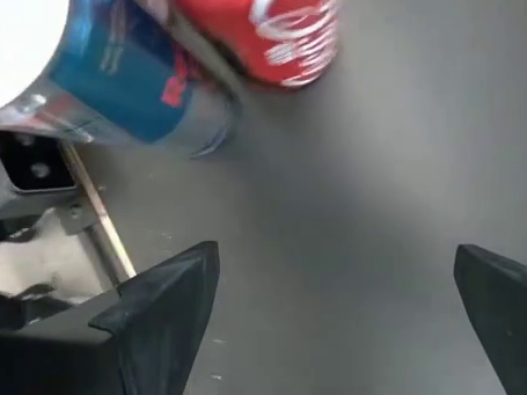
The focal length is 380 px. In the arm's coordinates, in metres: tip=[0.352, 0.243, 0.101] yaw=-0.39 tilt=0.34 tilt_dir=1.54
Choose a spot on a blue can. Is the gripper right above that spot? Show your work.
Blue can: at (82, 59)
Going straight down, the gripper lands at: (344, 215)
Error right in the image ≈ -0.060 m
Error up in the image ≈ 0.050 m
Image right, in the arm's axes = (cos(yaw), sin(yaw)) = (cos(-0.39), sin(-0.39)) = (0.925, -0.380)
Image up, in the arm's axes = (-sin(yaw), cos(yaw)) = (0.380, 0.925)
Move = error right × image right + error up × image up = -0.060 × (0.925, -0.380) + 0.050 × (0.380, 0.925) = (-0.036, 0.069) m
Goal = tip + move = (0.352, 0.243) + (-0.036, 0.069) = (0.316, 0.312) m
Distance to move = √((-0.036)² + 0.069²) = 0.078 m
Lined up (within 0.02 m)? 0.078 ≥ 0.02, so no
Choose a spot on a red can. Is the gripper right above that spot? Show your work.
Red can: at (291, 26)
Going straight down, the gripper lands at: (344, 215)
Error right in the image ≈ -0.016 m
Error up in the image ≈ 0.071 m
Image right, in the arm's axes = (cos(yaw), sin(yaw)) = (cos(-0.39), sin(-0.39)) = (0.925, -0.380)
Image up, in the arm's axes = (-sin(yaw), cos(yaw)) = (0.380, 0.925)
Move = error right × image right + error up × image up = -0.016 × (0.925, -0.380) + 0.071 × (0.380, 0.925) = (0.012, 0.072) m
Goal = tip + move = (0.352, 0.243) + (0.012, 0.072) = (0.364, 0.315) m
Distance to move = √(0.012² + 0.072²) = 0.073 m
Lined up (within 0.02 m)? 0.073 ≥ 0.02, so no
